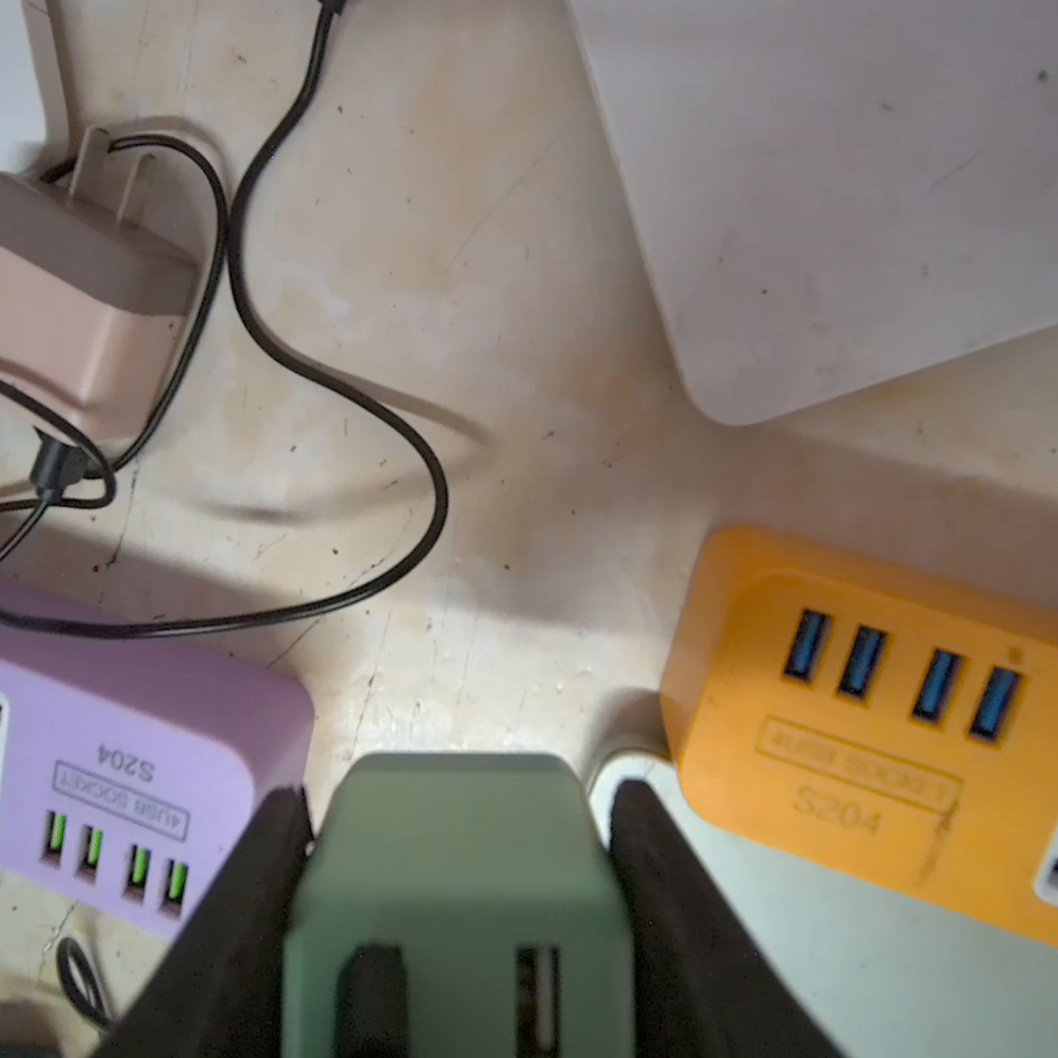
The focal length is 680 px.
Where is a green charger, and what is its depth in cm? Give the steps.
Location: (455, 946)
Edge pixels: (290, 915), (626, 915)
Apparent size = 626 − 290 = 336 px
Real size ≈ 3.5 cm
Distance from the camera = focal length × real size / apparent size = 680 × 3.5 / 336 = 7.1 cm
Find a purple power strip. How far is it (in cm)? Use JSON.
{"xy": [89, 760], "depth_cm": 15.3}
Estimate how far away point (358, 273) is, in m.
0.16
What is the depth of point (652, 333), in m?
0.15
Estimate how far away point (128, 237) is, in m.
0.15
